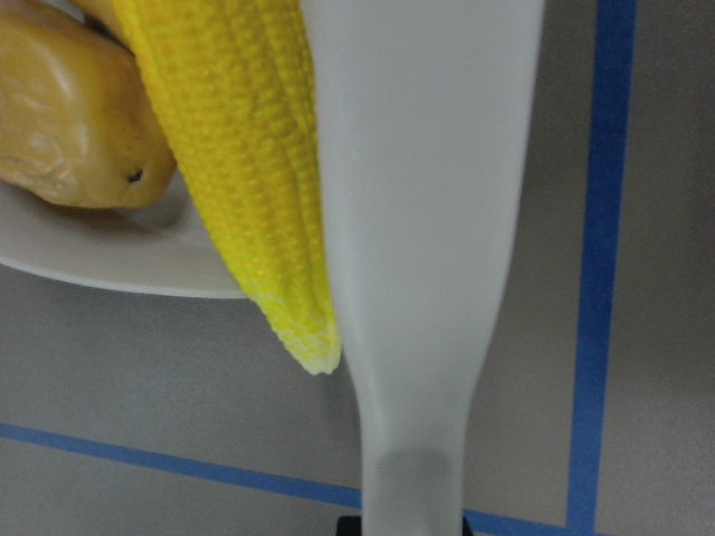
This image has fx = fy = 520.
The z-distance from the camera to the surface at (416, 463) is 112 mm.
From where the picture was taken, the surface at (390, 297) is about 102 mm away.
The camera is separated from the surface at (111, 332) by 248 mm.
Along the camera's viewing axis, the surface at (172, 415) is 251 mm out.
Depth-wise, of the surface at (694, 93) and the surface at (473, 333), the nearer is the surface at (473, 333).
The distance separating the surface at (390, 297) and the surface at (416, 463) is roughly 39 mm.
